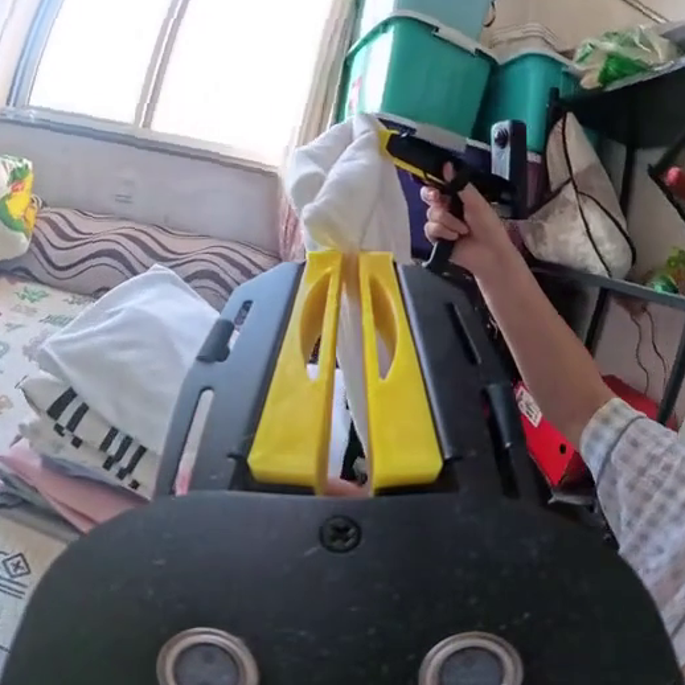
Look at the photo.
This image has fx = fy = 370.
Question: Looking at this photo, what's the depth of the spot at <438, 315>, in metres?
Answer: 0.095 m

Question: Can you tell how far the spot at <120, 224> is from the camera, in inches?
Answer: 47.2 in

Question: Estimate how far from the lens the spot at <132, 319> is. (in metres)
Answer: 0.425 m

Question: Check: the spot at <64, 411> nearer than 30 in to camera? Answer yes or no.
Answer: Yes

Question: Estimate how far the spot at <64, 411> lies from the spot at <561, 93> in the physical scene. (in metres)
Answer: 1.337 m

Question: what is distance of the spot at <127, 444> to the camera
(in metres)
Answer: 0.365 m

